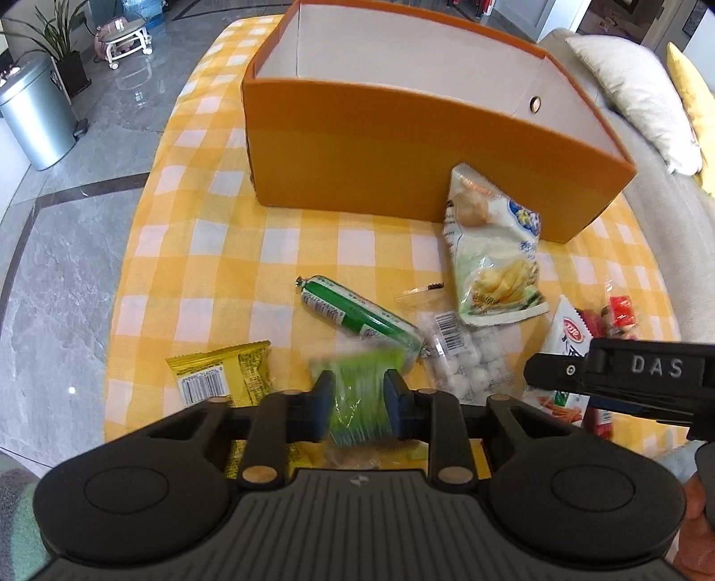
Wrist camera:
### Locate a yellow packet with one point. (Use NOT_FOUND if it's out of view.)
x=222, y=370

### Locate an orange box with one point. (Use NOT_FOUND if it's out of view.)
x=403, y=147

### Please report the distance between the lens and the surface at x=473, y=347. Round it. Say it as you would aloud.
eight inches

### Can you see whether the surface at x=210, y=37 or the surface at x=96, y=357 is farther from the camera?
the surface at x=210, y=37

